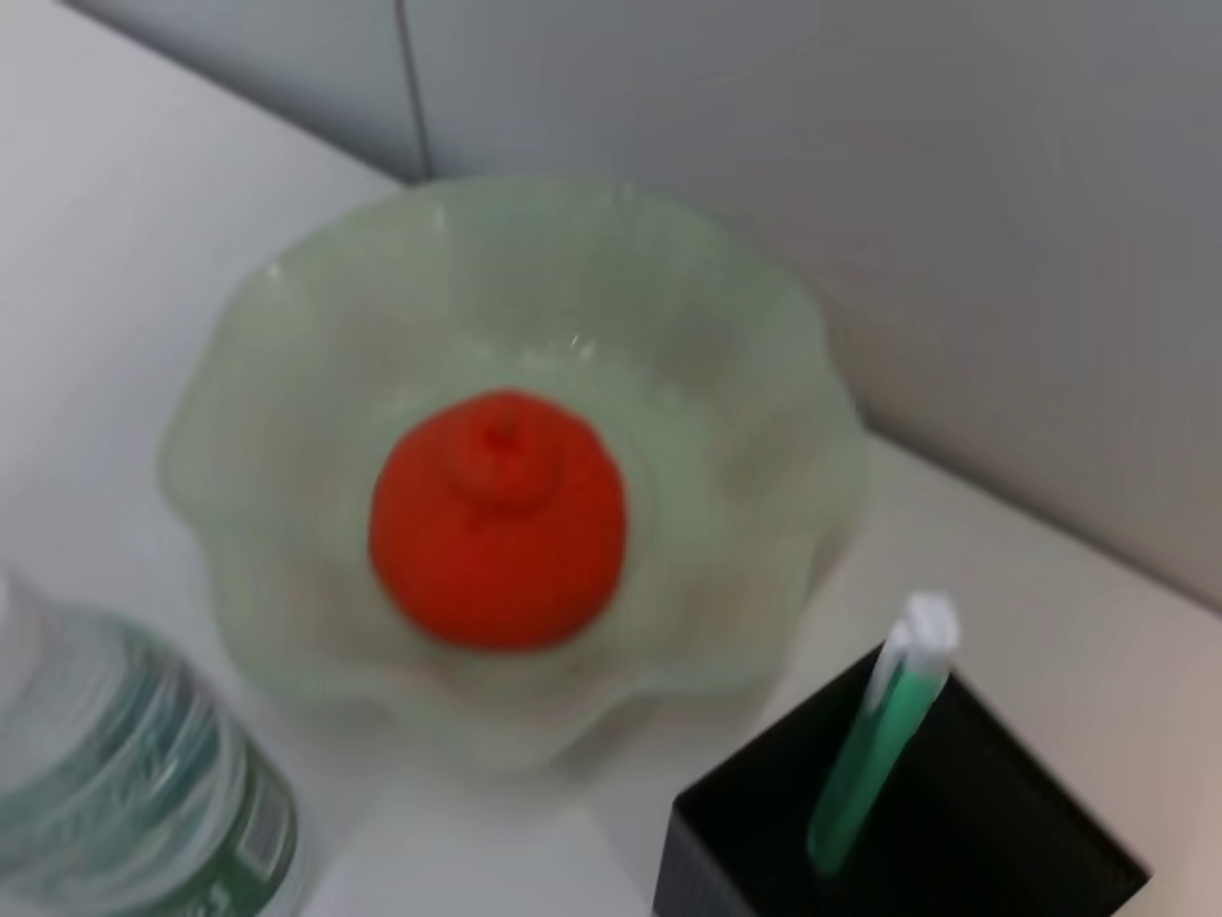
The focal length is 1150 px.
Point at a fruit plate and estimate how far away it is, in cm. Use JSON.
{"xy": [747, 342], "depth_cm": 40.1}
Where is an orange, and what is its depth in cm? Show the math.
Location: (497, 522)
Edge pixels: (497, 392), (497, 650)
Span in pixels = 650 - 392 = 258 px
Physical span: about 7.9 cm
Depth = focal length * physical span / span in pixels = 1150 * 7.9 / 258 = 35.2 cm
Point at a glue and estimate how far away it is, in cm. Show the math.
Location: (881, 736)
Edge pixels: (854, 722), (906, 746)
Span in pixels = sqrt((906 - 854)^2 + (746 - 722)^2) = 57 px
Physical span: about 1.3 cm
Depth = focal length * physical span / span in pixels = 1150 * 1.3 / 57 = 26.2 cm
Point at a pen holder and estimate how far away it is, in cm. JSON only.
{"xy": [993, 839], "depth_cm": 27.8}
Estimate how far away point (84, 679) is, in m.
0.219
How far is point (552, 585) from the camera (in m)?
0.345
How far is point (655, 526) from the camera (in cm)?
40.0
